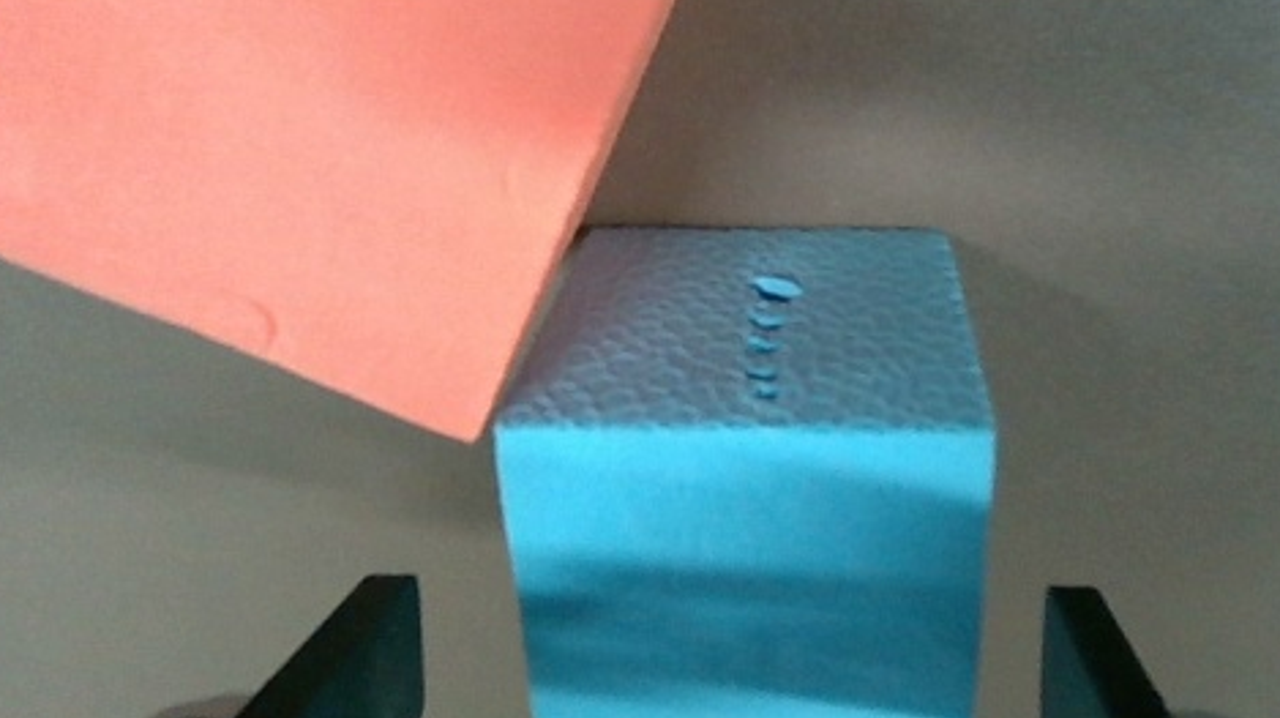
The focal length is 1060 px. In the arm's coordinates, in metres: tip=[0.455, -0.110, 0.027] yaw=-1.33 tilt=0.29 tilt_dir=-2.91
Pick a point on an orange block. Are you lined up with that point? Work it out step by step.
Orange block: pixel (315, 34)
Going straight down, the gripper lands at: (733, 638)
Error right in the picture ≈ -0.035 m
Error up in the picture ≈ 0.099 m
Picture right, in the arm's axes = (cos(yaw), sin(yaw)) = (cos(-1.33), sin(-1.33)) = (0.238, -0.971)
Picture up, in the arm's axes = (-sin(yaw), cos(yaw)) = (0.971, 0.238)
Move = error right · picture right + error up · picture up = -0.035 · (0.238, -0.971) + 0.099 · (0.971, 0.238) = (0.088, 0.058) m
New position = tip + move = (0.455, -0.110) + (0.088, 0.058) = (0.543, -0.052) m
Length of the move = √(0.088² + 0.058²) = 0.105 m
Lined up (within 0.02 m)? 0.105 ≥ 0.02, so no
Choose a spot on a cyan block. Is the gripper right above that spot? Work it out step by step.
Cyan block: pixel (746, 429)
Going straight down, the gripper lands at: (733, 638)
Error right in the picture ≈ 0.006 m
Error up in the picture ≈ 0.052 m
Picture right, in the arm's axes = (cos(yaw), sin(yaw)) = (cos(-1.33), sin(-1.33)) = (0.238, -0.971)
Picture up, in the arm's axes = (-sin(yaw), cos(yaw)) = (0.971, 0.238)
Move = error right · picture right + error up · picture up = 0.006 · (0.238, -0.971) + 0.052 · (0.971, 0.238) = (0.052, 0.007) m
New position = tip + move = (0.455, -0.110) + (0.052, 0.007) = (0.507, -0.103) m
Length of the move = √(0.052² + 0.007²) = 0.052 m
Lined up (within 0.02 m)? 0.052 ≥ 0.02, so no
